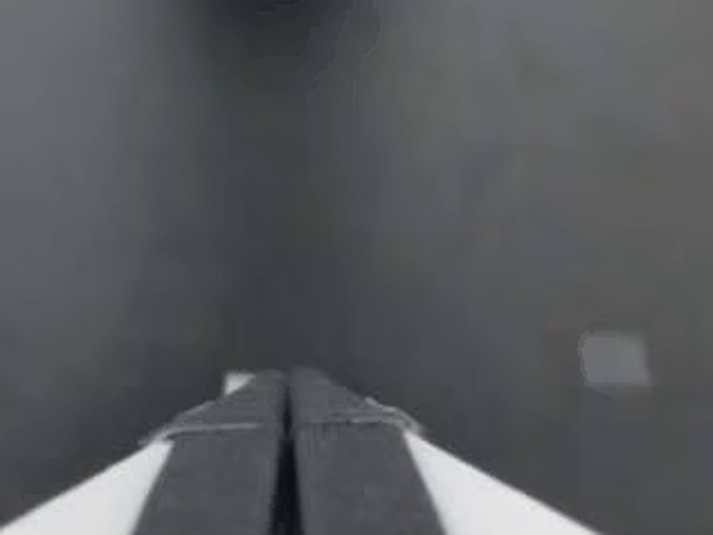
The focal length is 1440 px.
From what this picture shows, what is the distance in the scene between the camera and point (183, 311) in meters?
0.416

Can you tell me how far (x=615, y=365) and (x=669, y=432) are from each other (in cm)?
2.7

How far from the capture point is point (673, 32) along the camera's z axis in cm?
52.4

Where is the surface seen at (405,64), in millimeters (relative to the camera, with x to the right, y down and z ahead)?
(17, -70, 503)

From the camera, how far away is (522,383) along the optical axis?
0.407m

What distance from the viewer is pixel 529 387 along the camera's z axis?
40.5cm

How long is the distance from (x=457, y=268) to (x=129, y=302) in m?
0.099

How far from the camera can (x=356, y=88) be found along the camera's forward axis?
492mm

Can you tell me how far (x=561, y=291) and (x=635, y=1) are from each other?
0.152m

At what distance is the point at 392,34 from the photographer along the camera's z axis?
1.686 ft

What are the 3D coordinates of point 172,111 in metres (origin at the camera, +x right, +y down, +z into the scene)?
(-0.061, -0.052, 0.477)

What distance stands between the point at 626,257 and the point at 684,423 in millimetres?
65

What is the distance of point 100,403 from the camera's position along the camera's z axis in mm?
391

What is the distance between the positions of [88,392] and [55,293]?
0.129ft

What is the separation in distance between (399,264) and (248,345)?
5.6 centimetres

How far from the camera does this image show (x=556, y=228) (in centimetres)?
45.2

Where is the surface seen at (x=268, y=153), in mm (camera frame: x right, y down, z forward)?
(-28, -37, 466)

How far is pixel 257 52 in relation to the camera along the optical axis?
0.501 meters
